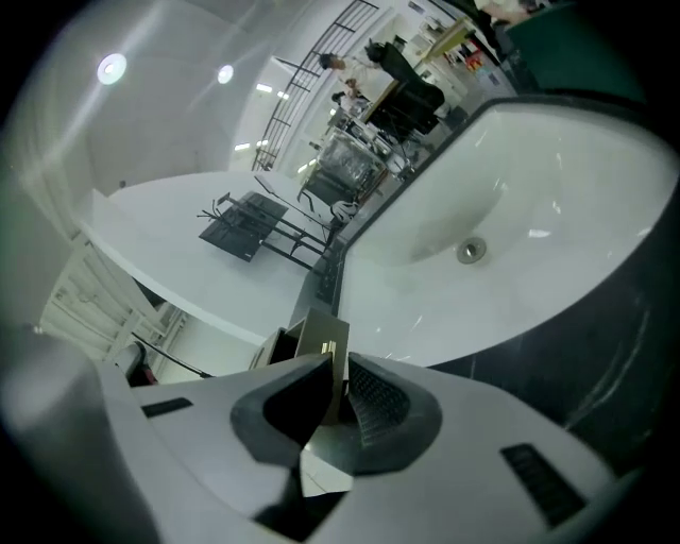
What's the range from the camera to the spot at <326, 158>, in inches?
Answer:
83.9
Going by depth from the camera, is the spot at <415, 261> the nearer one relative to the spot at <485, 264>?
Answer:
Nope
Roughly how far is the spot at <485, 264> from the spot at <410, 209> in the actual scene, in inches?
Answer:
6.7
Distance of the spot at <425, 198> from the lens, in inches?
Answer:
10.6
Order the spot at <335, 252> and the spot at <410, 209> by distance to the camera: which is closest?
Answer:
spot at <410, 209>
